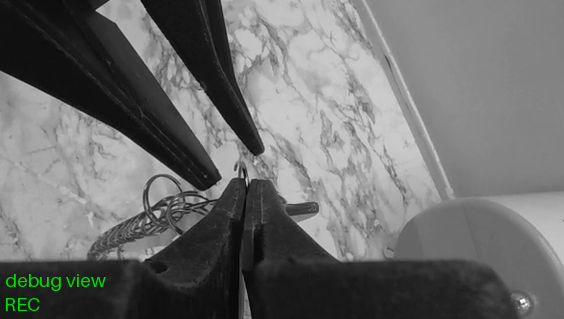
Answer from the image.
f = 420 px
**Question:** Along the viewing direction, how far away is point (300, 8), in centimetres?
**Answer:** roughly 72.6 cm

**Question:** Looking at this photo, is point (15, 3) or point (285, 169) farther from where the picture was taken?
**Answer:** point (285, 169)

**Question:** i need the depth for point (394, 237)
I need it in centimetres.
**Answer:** roughly 63.4 cm

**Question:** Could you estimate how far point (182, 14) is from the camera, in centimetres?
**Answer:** roughly 10.4 cm

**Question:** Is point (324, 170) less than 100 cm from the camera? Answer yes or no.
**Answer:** yes

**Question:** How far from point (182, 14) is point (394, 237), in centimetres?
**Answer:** roughly 58.5 cm

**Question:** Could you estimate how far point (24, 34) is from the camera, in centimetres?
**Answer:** roughly 9.1 cm

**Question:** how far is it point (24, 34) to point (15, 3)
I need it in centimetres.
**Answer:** roughly 0.7 cm

